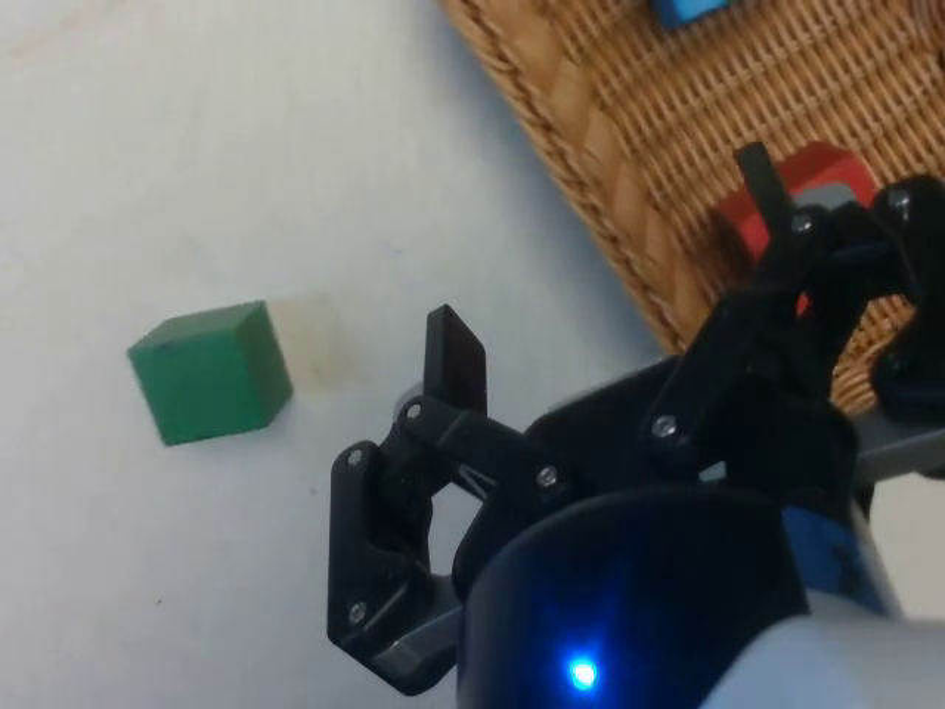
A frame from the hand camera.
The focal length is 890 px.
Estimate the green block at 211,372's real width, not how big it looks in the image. Roughly 6.4 cm.
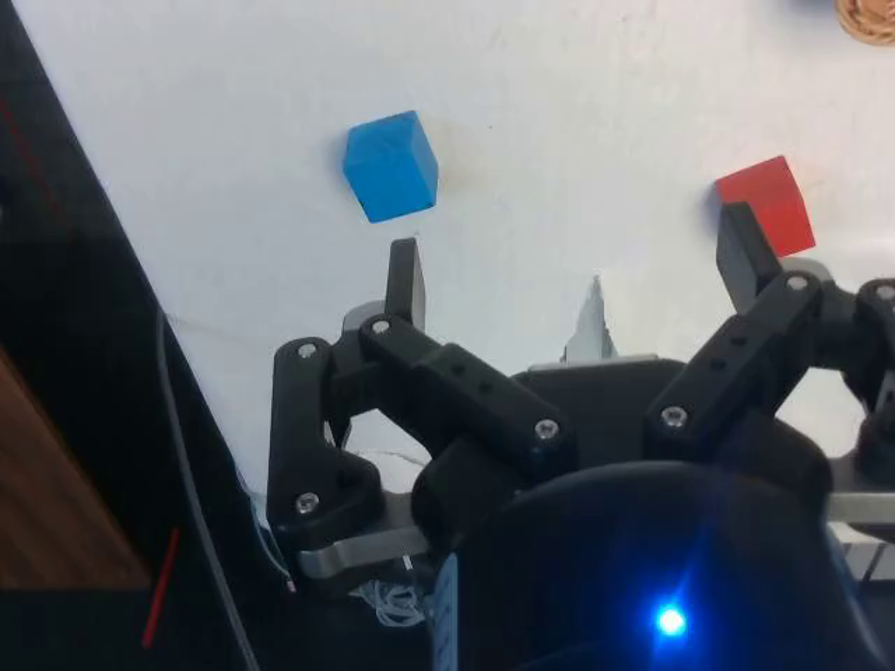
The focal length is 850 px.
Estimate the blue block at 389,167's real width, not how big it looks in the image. Roughly 6.4 cm.
